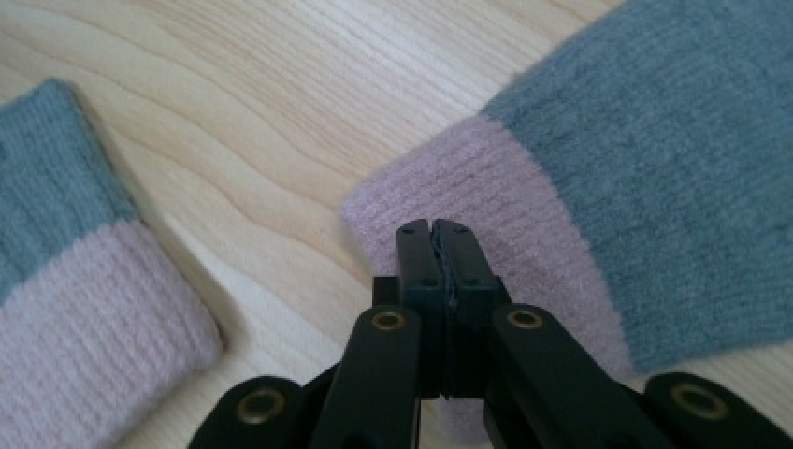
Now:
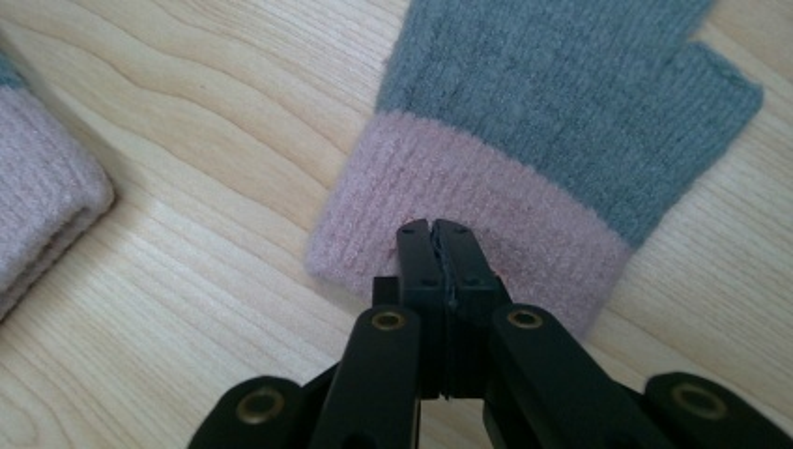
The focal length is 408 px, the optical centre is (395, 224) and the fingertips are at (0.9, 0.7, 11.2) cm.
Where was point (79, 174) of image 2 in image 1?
[193, 333]
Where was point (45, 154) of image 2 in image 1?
[161, 308]
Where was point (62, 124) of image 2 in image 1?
[174, 264]
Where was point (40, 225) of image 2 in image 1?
[150, 391]
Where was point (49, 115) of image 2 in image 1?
[162, 253]
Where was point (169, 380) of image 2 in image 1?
out of view
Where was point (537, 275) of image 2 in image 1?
out of view
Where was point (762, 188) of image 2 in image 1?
out of view
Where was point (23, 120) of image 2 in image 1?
[138, 264]
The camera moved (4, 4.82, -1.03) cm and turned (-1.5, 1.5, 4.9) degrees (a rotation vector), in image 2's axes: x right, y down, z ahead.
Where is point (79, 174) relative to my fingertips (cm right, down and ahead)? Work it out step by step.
In image 1: (193, 333)
Lens distortion: small
Without the rotation = (193, 333) rotated by (1.5, -1.5, -4.9) degrees = (191, 340)
Shift in y = 340 - 174 = 166 px
Pixels from centre = 340 - 224 = 116 px
Depth = (focal length × move down - pixels from centre × move ahead) / shift = (408 × 4.82 - 116 × (-1.03)) / 166 = (1966.56 - (-119.48)) / 166 = 2086.04 / 166 = 12.6 cm
Right of the camera = (x - centre x) × depth / focal length = (79 - 395) × 12.6 / 408 = -9.8 cm
Down from the camera = (y - centre y) × depth / focal length = (174 - 224) × 12.6 / 408 = -1.5 cm
From the fingertips = (right, down, depth) - fingertips = (-9.8, -1.5, 12.6) - (0.9, 0.7, 11.2) = (-10.7, -2.2, 1.4) cm
Between the fingers? no
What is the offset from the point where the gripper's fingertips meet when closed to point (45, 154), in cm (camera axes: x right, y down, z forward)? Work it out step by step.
In image 1: (161, 308)
Lens distortion: small
Without the rotation = (161, 308) rotated by (1.5, -1.5, -4.9) degrees = (156, 318)
Shift in y = 318 - 154 = 164 px
Pixels from centre = 318 - 224 = 94 px
Depth = (focal length × move down - pixels from centre × move ahead) / shift = (408 × 4.82 - 94 × (-1.03)) / 164 = (1966.56 - (-96.82)) / 164 = 2063.38 / 164 = 12.6 cm
Right of the camera = (x - centre x) × depth / focal length = (45 - 395) × 12.6 / 408 = -10.8 cm
Down from the camera = (y - centre y) × depth / focal length = (154 - 224) × 12.6 / 408 = -2.2 cm
From the fingertips = (right, down, depth) - fingertips = (-10.8, -2.2, 12.6) - (0.9, 0.7, 11.2) = (-11.7, -2.9, 1.4) cm
Between the fingers? no
